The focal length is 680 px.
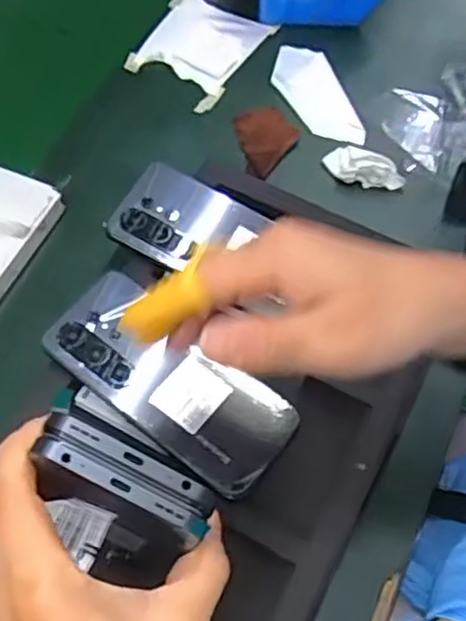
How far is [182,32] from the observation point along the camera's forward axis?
0.669 m

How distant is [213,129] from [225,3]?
178 millimetres

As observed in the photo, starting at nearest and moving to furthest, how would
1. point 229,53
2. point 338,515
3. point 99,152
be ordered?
1. point 338,515
2. point 99,152
3. point 229,53

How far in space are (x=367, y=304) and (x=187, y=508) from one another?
10.9 cm

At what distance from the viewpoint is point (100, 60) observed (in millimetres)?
1576

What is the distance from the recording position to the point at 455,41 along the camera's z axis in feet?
2.488

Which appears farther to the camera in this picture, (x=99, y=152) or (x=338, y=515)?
(x=99, y=152)

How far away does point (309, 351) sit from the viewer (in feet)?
0.899

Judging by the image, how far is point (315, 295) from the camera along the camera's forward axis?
0.919ft

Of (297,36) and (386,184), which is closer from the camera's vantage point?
(386,184)

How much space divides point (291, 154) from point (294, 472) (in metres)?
0.296

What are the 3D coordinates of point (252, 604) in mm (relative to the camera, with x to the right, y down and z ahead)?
(11, 170, 379)

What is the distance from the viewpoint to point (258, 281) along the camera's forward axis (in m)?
0.289

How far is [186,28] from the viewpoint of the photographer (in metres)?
0.673

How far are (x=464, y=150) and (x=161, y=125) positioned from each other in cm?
26.8

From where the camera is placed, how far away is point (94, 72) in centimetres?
158.0

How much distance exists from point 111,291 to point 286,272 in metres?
0.212

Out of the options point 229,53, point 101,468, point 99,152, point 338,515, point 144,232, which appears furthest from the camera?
point 229,53

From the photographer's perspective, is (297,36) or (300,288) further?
(297,36)

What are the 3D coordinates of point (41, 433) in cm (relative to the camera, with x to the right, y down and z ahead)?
(-7.6, 4.9, 26.6)

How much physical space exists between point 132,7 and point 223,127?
104.4 cm

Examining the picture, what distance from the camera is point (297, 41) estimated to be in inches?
26.75

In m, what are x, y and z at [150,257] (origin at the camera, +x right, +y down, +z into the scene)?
(-0.059, -0.037, 0.494)
